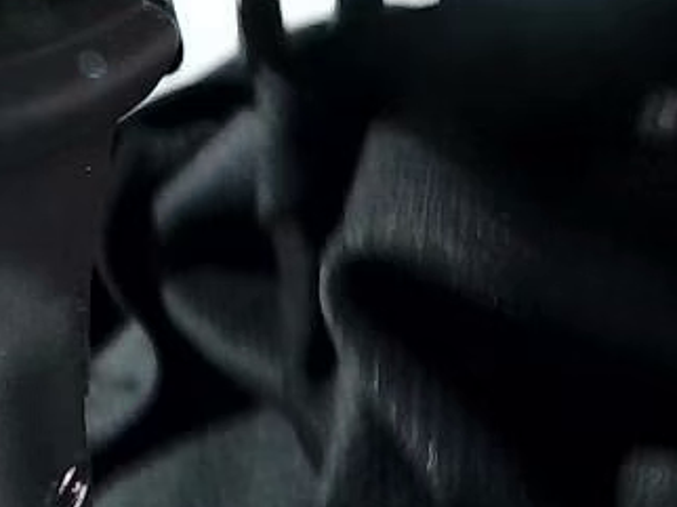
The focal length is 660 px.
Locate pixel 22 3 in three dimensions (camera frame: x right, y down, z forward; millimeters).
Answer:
(-25, -20, 49)

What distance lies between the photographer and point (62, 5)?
0.174 feet

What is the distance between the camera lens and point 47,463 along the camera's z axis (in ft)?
0.237

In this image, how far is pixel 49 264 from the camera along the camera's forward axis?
2.40 inches

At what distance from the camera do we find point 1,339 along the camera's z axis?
2.42 inches

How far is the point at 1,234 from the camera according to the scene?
2.20 inches

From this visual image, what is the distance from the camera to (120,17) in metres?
0.059

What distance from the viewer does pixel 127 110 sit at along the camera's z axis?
0.062 metres

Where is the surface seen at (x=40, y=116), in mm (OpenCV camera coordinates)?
(-25, -11, 52)

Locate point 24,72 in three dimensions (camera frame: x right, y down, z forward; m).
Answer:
(-0.025, -0.015, 0.051)

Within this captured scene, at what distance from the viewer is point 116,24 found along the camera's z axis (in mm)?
59

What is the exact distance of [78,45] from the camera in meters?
0.055
